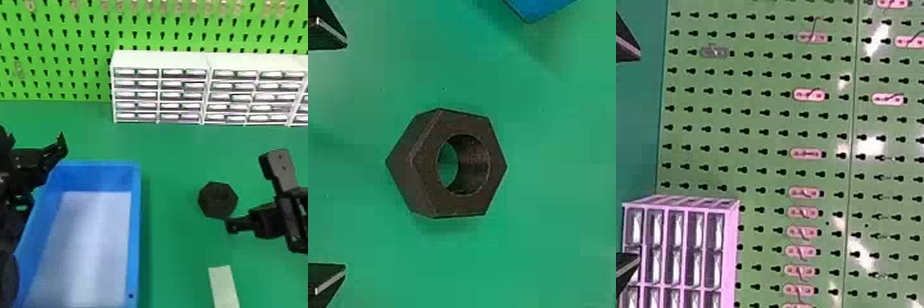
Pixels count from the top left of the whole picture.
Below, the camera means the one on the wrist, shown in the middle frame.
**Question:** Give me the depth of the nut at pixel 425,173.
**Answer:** Looks like 20.2 centimetres.

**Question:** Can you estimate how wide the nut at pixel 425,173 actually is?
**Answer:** It's about 10.1 centimetres across.

